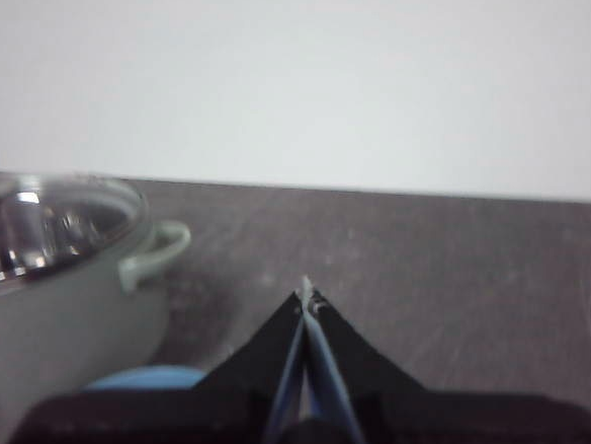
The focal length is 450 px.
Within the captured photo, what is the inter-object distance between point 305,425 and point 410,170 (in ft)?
2.37

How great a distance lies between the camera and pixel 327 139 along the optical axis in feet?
2.58

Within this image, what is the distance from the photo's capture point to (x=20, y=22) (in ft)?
2.67

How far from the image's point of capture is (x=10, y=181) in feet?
1.12

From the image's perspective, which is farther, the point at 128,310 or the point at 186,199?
the point at 186,199

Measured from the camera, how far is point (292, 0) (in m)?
0.70

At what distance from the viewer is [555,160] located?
710 mm

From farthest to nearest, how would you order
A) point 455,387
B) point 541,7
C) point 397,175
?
point 397,175 → point 541,7 → point 455,387

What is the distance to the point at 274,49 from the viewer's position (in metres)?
0.74

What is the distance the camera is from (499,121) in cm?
70.6

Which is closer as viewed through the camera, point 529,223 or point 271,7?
point 529,223

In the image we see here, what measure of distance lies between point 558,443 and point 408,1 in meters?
0.72

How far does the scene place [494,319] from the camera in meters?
0.44

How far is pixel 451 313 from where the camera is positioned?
0.46 m

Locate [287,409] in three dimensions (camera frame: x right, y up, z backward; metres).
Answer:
(-0.002, -0.040, -0.100)

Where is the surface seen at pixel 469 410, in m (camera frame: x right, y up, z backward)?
(0.021, -0.023, -0.056)

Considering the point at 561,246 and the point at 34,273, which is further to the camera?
the point at 561,246

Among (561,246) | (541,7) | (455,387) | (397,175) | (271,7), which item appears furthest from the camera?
(397,175)

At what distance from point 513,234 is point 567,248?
0.07 meters

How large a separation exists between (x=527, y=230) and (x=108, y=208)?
53.2 cm

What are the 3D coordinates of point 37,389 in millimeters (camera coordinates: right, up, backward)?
(-156, -102, -284)

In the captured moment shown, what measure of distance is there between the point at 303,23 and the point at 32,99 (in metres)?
0.55

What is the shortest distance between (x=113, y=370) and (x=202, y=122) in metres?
0.58
